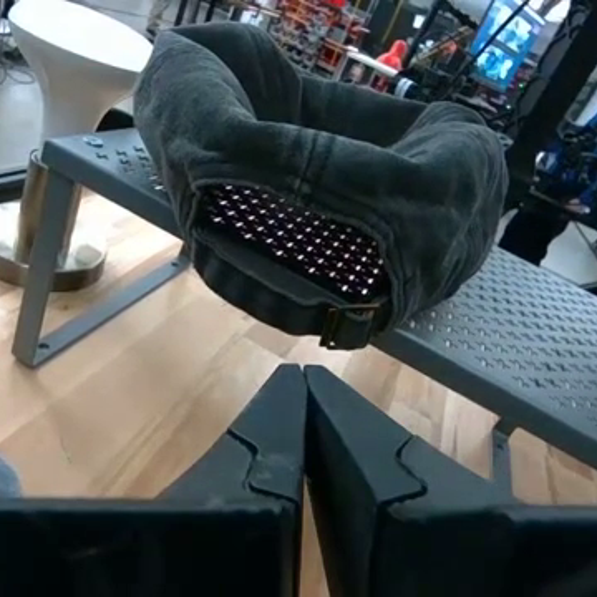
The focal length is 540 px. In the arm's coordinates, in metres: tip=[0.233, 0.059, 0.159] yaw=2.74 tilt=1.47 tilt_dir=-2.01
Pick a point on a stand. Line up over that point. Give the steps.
Stand: pixel (544, 332)
Going straight down, the gripper lands: below the picture
Error right in the picture ~ 0.163 m
Error up in the picture ~ 0.158 m
Picture right, in the arm's axes = (cos(yaw), sin(yaw)) = (cos(2.74), sin(2.74)) = (-0.920, 0.391)
Picture up, in the arm's axes = (-sin(yaw), cos(yaw)) = (-0.391, -0.920)
Move = error right * picture right + error up * picture up = 0.163 * (-0.920, 0.391) + 0.158 * (-0.391, -0.920) = (-0.212, -0.082) m
New position = tip + move = (0.233, 0.059) + (-0.212, -0.082) = (0.021, -0.023) m
Distance to move = sqrt((-0.212)**2 + (-0.082)**2) = 0.227 m
Lined up already (within 0.02 m)? 0.227 >= 0.02, so no
